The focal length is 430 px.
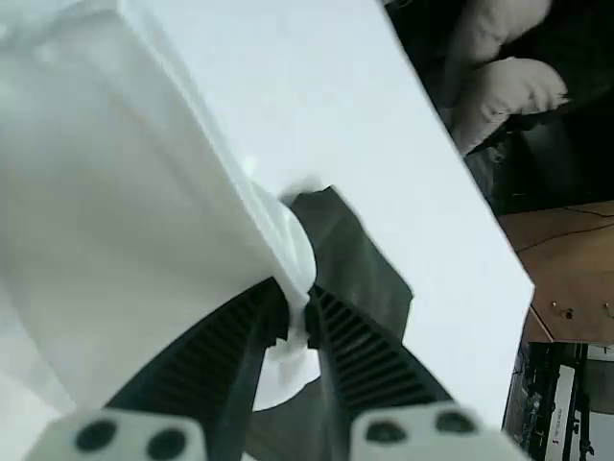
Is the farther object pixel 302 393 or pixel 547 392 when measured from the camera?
pixel 547 392

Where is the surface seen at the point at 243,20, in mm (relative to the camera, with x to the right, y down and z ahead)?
(-48, -140, 290)

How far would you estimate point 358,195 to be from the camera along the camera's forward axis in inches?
13.91

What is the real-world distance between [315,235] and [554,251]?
1376mm

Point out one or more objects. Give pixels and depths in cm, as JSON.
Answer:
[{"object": "folded dark green shirt", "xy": [355, 260], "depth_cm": 31.7}]

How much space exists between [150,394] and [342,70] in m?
0.32

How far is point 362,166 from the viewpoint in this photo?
360 mm

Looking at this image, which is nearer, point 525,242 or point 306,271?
point 306,271

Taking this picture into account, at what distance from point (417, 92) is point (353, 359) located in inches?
14.81

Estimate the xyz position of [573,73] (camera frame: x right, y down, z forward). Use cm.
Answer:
(62.5, -38.2, 105.3)

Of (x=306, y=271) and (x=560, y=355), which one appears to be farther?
(x=560, y=355)

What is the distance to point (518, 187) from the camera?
1.80 metres

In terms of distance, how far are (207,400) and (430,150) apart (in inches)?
15.32

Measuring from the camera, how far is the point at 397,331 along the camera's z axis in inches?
13.56

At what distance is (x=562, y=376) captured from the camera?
1676 millimetres

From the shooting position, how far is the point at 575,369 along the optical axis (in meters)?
1.67

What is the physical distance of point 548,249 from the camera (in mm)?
1441

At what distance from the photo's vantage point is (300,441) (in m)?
0.27
